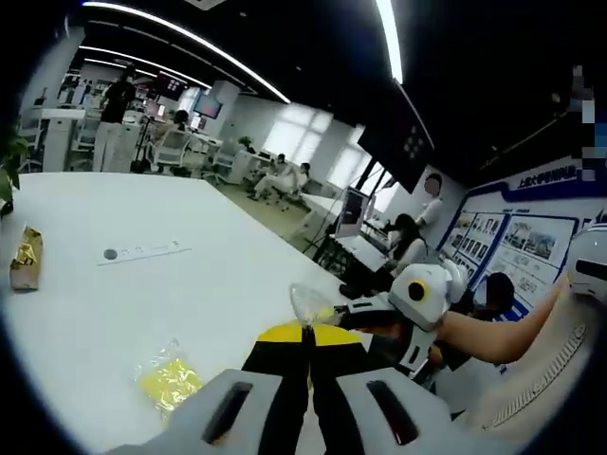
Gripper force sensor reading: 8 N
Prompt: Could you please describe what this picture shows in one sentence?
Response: A gripper with dark fingers and yellow parts reaches over a white table holding a few small items, with people and desks in the background.

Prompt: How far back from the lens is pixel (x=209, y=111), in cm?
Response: 291 centimeters.

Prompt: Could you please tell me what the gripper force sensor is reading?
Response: The gripper force sensor is reading 8 N.

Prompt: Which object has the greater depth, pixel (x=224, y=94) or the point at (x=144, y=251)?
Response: Pixel (x=224, y=94).

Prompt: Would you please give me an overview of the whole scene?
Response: In the foreground, a gripper and a white robotic arm are near a white table with a shiny gold-brown packet and a clear packet with yellow contents. Behind them, several people are sitting or standing among desks, chairs and screens. Long strip lights run across the dark ceiling, and display boards hang on the wall to the right.

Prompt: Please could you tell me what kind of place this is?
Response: An open-plan office or lab

